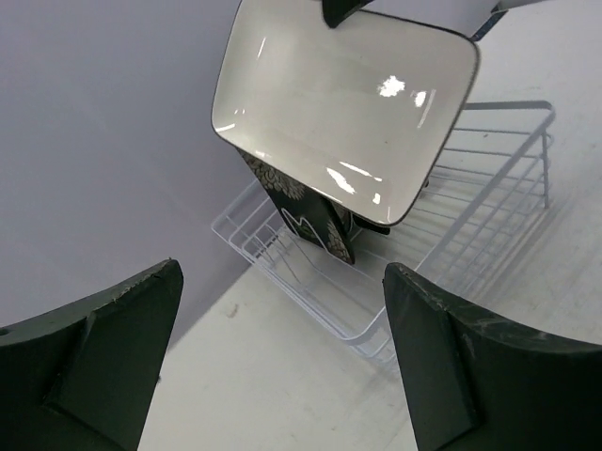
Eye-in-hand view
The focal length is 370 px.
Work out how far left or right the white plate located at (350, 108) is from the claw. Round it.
right 5 cm
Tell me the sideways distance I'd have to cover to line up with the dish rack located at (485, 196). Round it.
right 18 cm
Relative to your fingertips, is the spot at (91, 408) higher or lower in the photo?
lower
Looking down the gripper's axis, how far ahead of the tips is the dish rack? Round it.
15 cm
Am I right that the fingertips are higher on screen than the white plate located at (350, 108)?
no
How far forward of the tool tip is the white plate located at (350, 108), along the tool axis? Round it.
21 cm
